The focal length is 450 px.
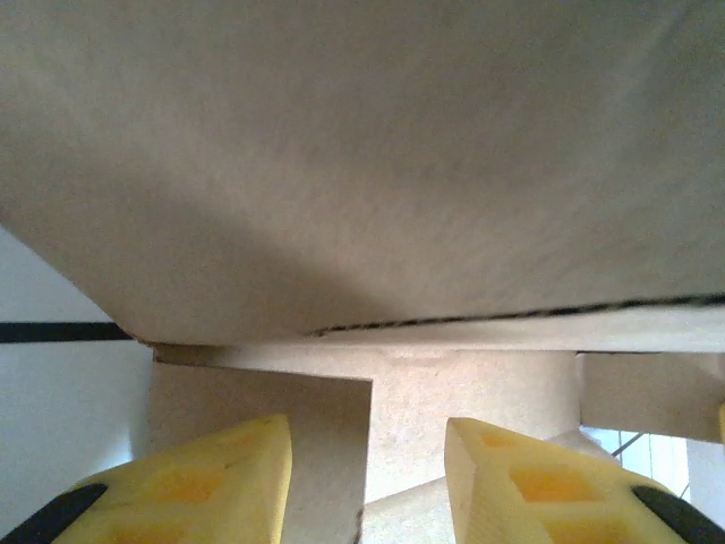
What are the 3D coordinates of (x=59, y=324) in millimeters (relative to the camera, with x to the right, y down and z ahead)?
(-60, 10, 88)

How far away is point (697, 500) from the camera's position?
0.540 metres

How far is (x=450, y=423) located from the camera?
0.090m

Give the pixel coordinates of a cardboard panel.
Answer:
[363,169]

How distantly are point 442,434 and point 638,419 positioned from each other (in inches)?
6.24

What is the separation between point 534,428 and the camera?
0.785 feet

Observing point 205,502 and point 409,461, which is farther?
point 409,461

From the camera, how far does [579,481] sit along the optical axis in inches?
2.67

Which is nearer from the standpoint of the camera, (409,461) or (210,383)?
(210,383)

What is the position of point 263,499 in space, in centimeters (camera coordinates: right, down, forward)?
(-1.6, 3.6, 7.2)

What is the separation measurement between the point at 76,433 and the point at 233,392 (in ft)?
0.102

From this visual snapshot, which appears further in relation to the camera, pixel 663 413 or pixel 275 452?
pixel 663 413

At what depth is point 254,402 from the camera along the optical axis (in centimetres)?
9.9

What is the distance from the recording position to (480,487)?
0.224 ft

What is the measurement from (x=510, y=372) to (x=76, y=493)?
0.198m

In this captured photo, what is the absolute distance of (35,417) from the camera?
0.084m

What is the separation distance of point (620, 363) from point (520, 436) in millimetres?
233

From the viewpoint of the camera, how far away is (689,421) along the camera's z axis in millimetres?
244
